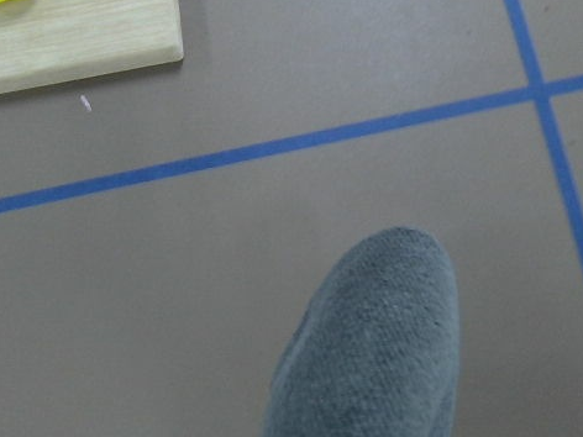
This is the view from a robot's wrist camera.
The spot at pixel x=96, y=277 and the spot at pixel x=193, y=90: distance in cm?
14.1
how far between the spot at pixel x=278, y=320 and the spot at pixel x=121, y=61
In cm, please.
20.7
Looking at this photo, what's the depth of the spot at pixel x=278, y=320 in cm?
35.3
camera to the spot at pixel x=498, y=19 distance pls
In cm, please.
38.5
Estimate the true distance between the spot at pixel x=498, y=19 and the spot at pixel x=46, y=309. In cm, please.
35.5
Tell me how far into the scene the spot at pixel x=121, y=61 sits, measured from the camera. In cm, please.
39.8
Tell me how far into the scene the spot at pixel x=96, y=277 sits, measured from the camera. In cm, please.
37.3
